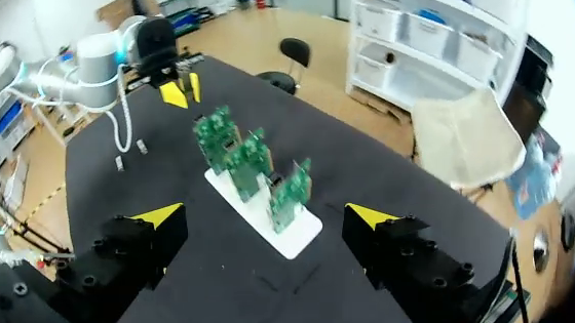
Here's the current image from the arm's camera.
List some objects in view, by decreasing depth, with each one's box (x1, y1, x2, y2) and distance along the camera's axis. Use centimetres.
white storage bin: [354, 54, 393, 88], 142.0 cm
black stool: [257, 38, 310, 95], 119.9 cm
white storage bin: [358, 3, 402, 42], 110.8 cm
white storage bin: [409, 14, 453, 58], 94.4 cm
green circuit board: [193, 107, 241, 174], 32.1 cm
green circuit board: [225, 129, 273, 202], 28.1 cm
green circuit board: [269, 159, 312, 234], 23.2 cm

